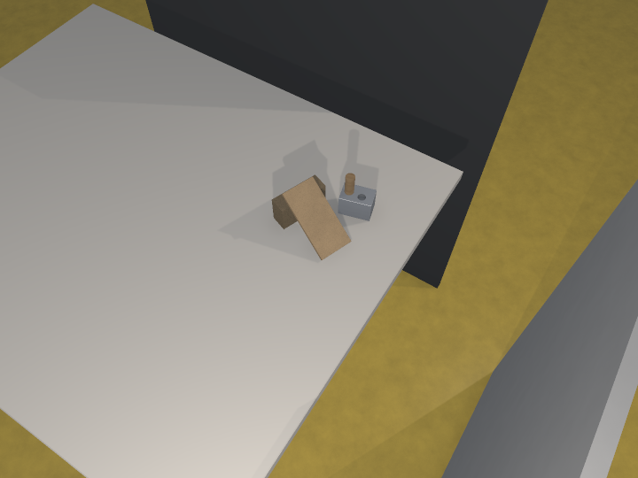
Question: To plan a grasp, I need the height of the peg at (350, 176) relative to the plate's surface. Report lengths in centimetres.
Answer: about 4.8 cm

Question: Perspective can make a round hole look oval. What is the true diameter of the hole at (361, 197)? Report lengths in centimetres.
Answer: about 1.7 cm

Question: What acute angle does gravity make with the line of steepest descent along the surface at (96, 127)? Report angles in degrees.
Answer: about 90 deg

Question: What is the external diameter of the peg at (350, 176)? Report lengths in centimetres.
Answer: about 2.0 cm

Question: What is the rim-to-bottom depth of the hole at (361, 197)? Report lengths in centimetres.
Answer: about 1.3 cm

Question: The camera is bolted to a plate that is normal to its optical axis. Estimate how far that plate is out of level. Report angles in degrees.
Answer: about 33 deg

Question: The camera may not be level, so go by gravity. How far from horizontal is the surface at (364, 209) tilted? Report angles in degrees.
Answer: about 89 deg

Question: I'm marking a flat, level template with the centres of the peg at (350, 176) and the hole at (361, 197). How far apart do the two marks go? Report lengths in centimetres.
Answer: about 3.0 cm

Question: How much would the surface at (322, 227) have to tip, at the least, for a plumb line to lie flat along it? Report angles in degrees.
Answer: about 59 deg

